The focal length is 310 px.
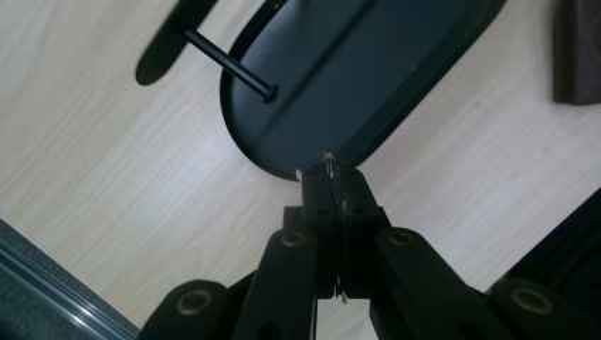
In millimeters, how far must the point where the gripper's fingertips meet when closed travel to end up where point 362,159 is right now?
192

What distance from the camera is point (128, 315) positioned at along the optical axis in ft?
1.069

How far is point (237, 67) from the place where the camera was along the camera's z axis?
11.4 cm

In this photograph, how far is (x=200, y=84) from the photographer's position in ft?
0.952

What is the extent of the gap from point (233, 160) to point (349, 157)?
0.113 m

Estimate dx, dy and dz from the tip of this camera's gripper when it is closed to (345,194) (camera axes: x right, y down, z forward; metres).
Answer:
(0.003, 0.000, -0.024)

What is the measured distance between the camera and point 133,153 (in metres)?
0.299

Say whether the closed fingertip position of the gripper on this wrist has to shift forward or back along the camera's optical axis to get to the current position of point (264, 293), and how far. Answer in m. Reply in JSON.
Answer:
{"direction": "back", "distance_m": 0.058}

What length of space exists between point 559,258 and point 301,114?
34.0cm

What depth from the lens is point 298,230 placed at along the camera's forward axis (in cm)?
7.6

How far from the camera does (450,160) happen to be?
0.987ft

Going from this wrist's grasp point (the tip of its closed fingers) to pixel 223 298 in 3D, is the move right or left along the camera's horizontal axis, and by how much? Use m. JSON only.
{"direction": "left", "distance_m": 0.024}

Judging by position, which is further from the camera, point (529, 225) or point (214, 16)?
point (529, 225)

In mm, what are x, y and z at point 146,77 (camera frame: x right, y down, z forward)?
(-57, -35, 114)

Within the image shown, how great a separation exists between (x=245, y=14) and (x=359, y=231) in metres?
0.265

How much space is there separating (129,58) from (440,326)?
326 mm

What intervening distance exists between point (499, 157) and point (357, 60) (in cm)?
16.9

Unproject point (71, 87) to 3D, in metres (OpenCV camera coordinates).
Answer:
(-0.218, -0.079, 0.290)

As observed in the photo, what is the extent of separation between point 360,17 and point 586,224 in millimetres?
338

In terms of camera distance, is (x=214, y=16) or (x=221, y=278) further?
(x=221, y=278)

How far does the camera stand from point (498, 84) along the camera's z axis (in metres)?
0.290

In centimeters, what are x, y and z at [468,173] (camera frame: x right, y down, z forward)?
(16.6, 0.3, 30.3)

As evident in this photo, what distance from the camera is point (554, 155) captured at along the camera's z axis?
11.83 inches

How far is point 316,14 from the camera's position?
0.278m
